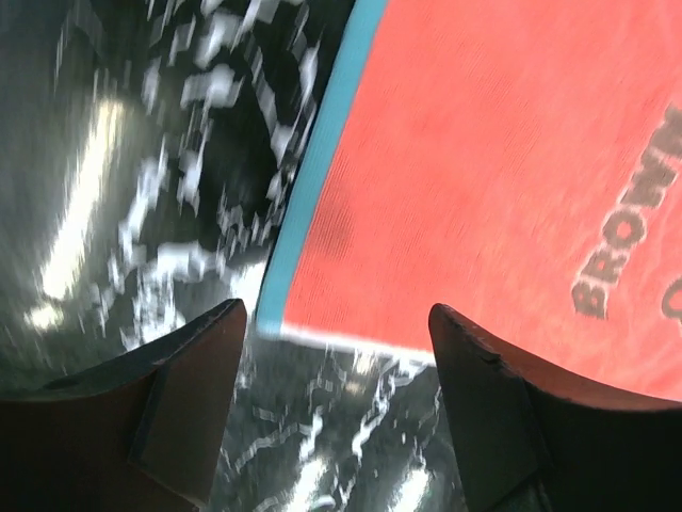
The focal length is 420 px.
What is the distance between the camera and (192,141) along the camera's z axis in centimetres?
17.7

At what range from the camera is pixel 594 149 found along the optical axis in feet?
0.797

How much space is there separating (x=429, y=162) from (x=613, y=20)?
128 millimetres

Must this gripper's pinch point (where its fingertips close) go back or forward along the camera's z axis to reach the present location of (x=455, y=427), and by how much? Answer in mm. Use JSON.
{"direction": "back", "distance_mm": 30}

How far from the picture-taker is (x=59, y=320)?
0.183 meters

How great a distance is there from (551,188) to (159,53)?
0.214 metres

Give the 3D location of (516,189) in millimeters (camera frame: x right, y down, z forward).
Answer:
(98, -40, 234)

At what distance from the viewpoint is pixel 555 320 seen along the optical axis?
0.902 feet

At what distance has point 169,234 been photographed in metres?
0.186

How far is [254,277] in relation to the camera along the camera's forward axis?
0.204 meters

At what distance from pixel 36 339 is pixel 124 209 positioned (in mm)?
71

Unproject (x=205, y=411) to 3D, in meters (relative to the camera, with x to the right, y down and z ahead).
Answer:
(-0.036, 0.040, 0.109)

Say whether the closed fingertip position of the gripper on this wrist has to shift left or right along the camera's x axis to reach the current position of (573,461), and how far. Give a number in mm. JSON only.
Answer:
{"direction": "right", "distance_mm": 35}

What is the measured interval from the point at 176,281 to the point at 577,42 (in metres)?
0.239

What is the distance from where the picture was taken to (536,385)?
0.247 feet

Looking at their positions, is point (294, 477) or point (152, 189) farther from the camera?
point (294, 477)

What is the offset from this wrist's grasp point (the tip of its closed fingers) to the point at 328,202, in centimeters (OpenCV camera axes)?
(-0.5, -4.8, 5.4)

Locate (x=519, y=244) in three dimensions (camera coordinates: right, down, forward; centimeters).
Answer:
(10.5, -0.9, 24.6)

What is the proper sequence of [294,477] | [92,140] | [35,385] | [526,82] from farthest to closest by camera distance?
[294,477] → [526,82] → [35,385] → [92,140]

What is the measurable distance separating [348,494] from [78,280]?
20.9cm

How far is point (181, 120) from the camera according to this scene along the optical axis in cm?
17.3

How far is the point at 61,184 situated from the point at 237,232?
2.86 inches

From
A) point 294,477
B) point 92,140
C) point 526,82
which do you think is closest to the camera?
point 92,140

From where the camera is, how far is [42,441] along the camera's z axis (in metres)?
0.052

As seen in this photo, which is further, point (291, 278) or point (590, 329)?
point (590, 329)

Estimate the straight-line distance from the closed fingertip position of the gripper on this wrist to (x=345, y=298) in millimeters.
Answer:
74

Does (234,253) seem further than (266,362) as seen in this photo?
No
